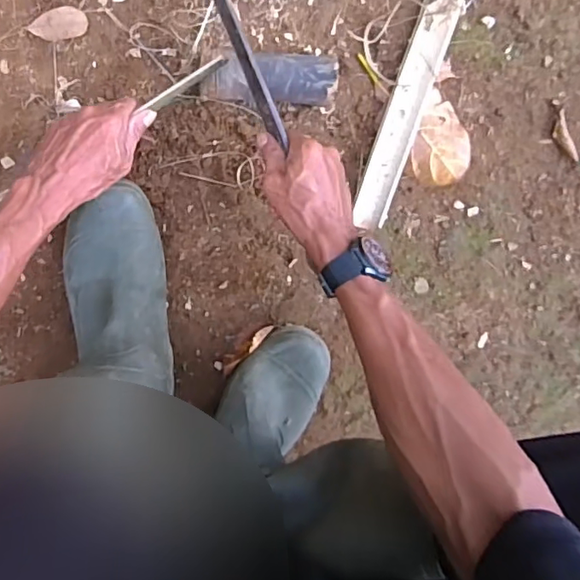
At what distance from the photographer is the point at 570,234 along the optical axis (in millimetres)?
701

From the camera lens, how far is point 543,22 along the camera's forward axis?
0.611 meters

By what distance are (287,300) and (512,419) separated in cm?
32.2

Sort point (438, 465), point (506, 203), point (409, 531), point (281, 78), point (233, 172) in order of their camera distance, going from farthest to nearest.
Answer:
point (506, 203), point (233, 172), point (281, 78), point (409, 531), point (438, 465)

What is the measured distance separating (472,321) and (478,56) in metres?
0.304

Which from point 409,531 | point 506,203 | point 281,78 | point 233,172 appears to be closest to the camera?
point 409,531

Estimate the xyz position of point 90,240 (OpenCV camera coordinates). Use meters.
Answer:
(-0.201, -0.050, 0.522)

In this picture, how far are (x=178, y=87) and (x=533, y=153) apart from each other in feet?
1.373

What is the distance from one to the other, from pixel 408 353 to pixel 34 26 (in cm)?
46.0

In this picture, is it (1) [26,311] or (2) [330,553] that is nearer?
(2) [330,553]

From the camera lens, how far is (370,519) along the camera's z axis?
461mm

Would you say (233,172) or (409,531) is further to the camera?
(233,172)

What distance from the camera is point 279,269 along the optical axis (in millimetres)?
626

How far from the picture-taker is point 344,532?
0.460 m

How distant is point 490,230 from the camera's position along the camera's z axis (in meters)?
0.679

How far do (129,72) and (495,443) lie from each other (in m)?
0.452

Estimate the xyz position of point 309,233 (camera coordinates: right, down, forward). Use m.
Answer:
(0.014, -0.050, 0.467)

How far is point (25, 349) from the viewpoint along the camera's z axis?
22.60 inches

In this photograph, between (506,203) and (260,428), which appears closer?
(260,428)

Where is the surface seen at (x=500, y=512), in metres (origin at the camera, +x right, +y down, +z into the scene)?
(0.118, 0.125, 0.376)

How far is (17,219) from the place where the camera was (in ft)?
1.277

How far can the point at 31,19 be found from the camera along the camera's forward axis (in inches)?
18.96

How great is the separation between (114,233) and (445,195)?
1.238 ft
